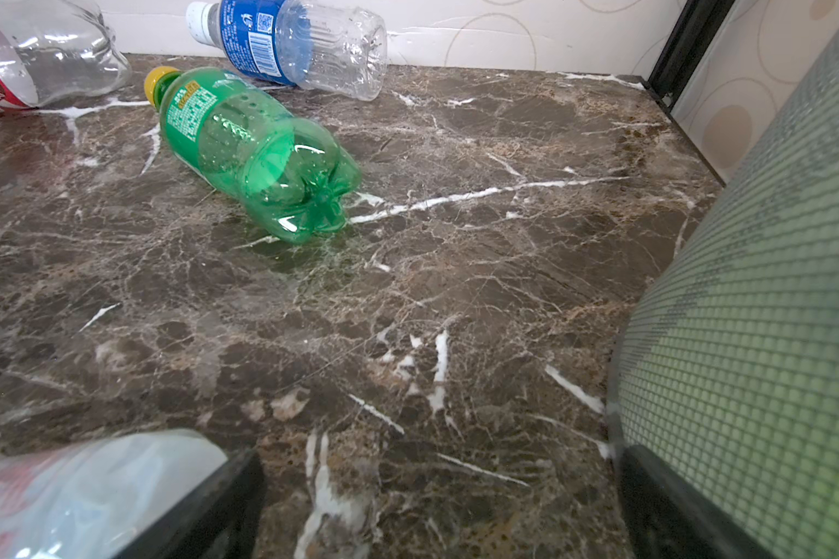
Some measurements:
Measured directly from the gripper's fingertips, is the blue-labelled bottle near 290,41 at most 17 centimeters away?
nope
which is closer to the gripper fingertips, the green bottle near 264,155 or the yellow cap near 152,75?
the green bottle
